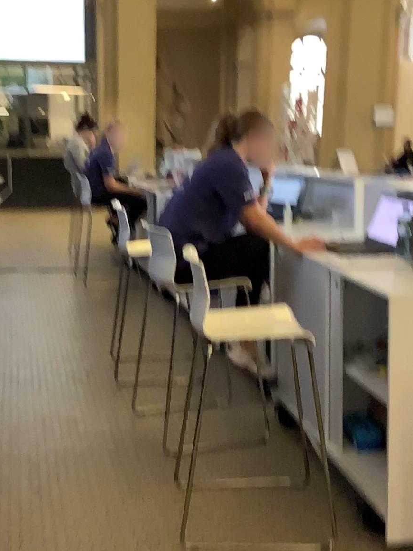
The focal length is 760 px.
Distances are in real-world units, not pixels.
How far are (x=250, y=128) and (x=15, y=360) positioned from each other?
7.03ft

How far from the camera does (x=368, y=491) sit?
2.84m

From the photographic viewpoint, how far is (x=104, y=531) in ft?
8.99

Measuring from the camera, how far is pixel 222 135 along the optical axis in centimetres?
341

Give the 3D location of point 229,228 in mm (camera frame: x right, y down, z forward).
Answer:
(99, -206, 3348)

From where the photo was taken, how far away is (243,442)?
3583 mm

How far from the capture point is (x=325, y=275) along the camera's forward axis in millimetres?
3202

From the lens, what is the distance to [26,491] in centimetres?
301

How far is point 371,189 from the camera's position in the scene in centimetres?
416

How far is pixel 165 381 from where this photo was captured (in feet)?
14.4

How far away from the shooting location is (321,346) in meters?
3.30

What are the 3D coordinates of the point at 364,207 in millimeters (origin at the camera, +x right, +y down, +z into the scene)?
(852, -370, 4164)

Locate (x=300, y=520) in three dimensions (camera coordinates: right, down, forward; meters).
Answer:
(0.35, 0.91, 2.86)
